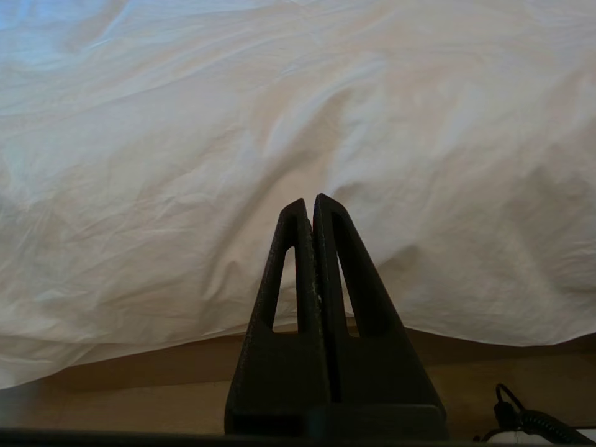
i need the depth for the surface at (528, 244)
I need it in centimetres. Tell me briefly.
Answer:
From where the picture was taken, the surface at (528, 244) is about 40.1 cm away.
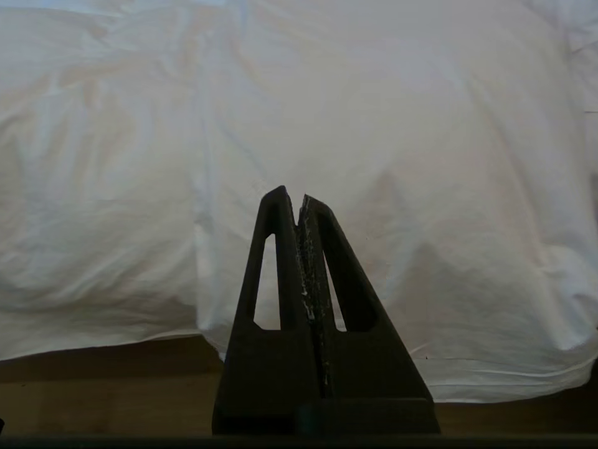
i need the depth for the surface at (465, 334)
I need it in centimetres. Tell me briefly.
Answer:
From where the picture was taken, the surface at (465, 334) is about 37.1 cm away.
